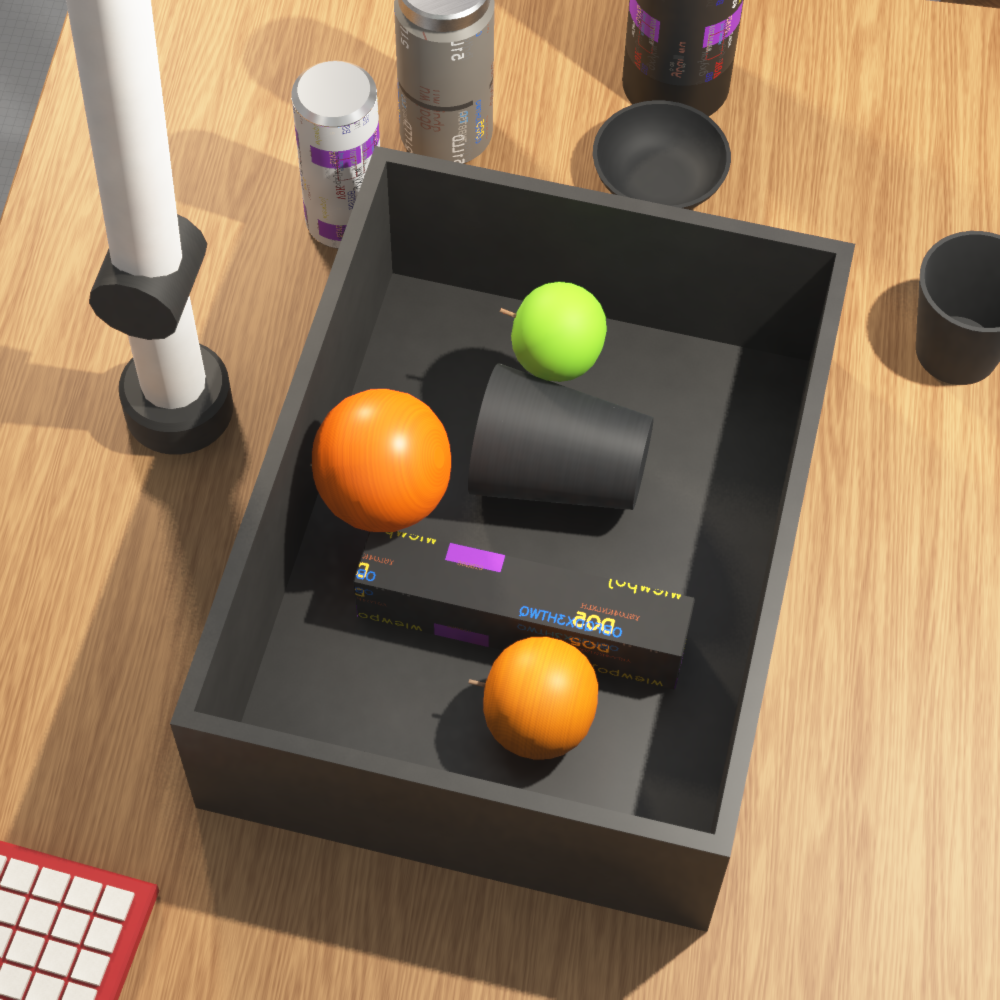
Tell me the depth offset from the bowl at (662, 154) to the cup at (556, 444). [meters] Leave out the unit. -0.20
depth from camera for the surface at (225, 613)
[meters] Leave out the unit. 1.14
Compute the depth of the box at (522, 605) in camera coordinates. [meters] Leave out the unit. 1.23
